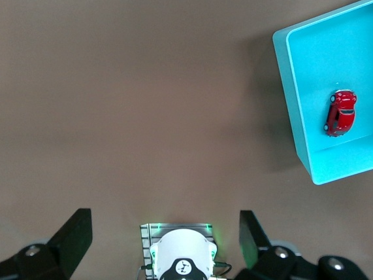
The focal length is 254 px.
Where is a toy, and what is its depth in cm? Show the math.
Position in the image: (340, 113)
Edges: (338, 135), (346, 91)
Apparent size = √((346 - 338)² + (135 - 91)²) = 45 px
Real size ≈ 10.0 cm
Depth = focal length · real size / apparent size = 254 · 10.0 / 45 = 56.4 cm
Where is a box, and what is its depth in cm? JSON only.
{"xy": [294, 110], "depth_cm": 49.6}
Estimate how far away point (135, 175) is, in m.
0.63
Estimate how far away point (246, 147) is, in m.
0.60
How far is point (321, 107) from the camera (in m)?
0.56
